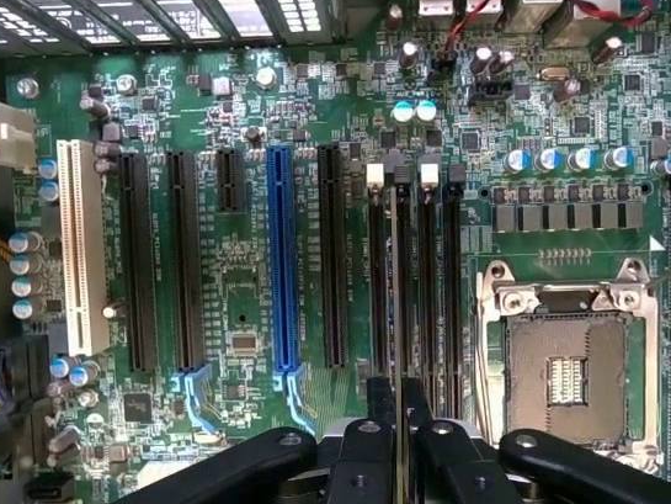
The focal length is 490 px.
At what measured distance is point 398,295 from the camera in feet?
0.629

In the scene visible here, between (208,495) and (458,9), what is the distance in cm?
18.9

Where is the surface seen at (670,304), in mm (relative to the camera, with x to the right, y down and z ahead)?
(140, 22, 194)

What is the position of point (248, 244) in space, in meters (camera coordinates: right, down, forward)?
(-0.036, -0.003, 0.205)

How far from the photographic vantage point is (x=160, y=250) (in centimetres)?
20.7

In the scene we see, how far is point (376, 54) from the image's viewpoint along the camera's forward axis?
0.198 meters

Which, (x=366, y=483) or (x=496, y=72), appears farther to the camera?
(x=496, y=72)

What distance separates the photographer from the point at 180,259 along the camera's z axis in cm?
19.6

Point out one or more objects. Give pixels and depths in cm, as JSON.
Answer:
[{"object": "ram", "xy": [395, 303], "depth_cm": 19.3}, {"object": "processor socket", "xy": [574, 370], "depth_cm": 19.7}]

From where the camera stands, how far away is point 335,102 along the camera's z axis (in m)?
0.200

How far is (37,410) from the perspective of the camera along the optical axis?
0.666 ft

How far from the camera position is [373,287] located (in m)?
0.200

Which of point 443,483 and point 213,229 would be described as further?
point 213,229

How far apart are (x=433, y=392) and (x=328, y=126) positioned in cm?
11.9

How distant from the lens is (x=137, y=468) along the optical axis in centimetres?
21.3

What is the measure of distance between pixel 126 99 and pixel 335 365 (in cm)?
14.1

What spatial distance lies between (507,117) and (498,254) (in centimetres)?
5.6
